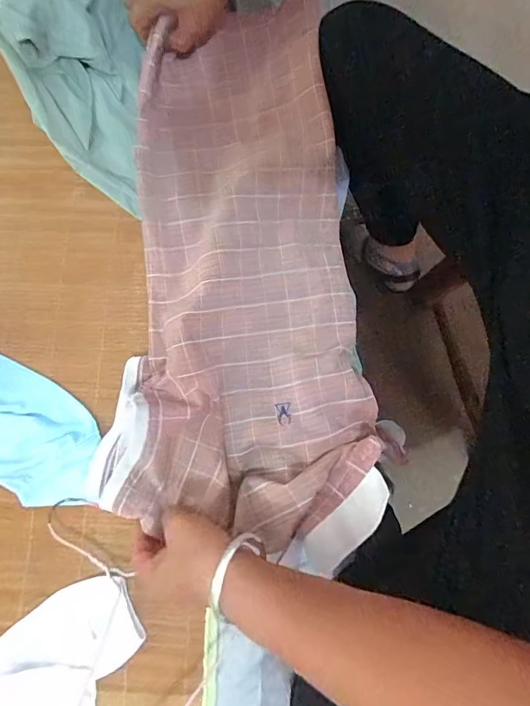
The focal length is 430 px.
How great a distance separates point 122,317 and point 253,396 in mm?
177

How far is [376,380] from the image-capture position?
0.84m

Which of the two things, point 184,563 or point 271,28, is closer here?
point 184,563

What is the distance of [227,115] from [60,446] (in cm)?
41.5

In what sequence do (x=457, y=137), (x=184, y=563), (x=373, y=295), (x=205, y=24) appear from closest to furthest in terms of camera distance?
(x=184, y=563) → (x=205, y=24) → (x=457, y=137) → (x=373, y=295)

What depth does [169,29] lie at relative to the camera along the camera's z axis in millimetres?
431

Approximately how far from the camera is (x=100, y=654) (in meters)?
0.46

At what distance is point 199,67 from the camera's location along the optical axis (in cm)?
48.4

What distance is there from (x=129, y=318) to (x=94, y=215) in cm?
13.2

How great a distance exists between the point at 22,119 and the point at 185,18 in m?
0.24

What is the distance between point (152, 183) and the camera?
475 mm

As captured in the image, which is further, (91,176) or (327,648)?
(91,176)

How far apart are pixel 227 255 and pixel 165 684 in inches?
16.94

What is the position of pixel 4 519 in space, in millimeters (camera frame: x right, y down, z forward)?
(-276, 174, 484)

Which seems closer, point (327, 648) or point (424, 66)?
point (327, 648)

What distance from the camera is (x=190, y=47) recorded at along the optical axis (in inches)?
18.28

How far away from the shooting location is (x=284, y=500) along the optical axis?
0.42 meters

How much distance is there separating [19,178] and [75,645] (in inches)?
19.99

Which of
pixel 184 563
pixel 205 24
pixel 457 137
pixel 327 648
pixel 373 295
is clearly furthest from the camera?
pixel 373 295

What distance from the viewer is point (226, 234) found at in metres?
0.45

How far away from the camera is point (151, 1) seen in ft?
1.35

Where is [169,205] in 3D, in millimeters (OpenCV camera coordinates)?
(-108, -168, 476)

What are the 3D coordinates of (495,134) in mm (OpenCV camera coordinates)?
(285, -271, 509)
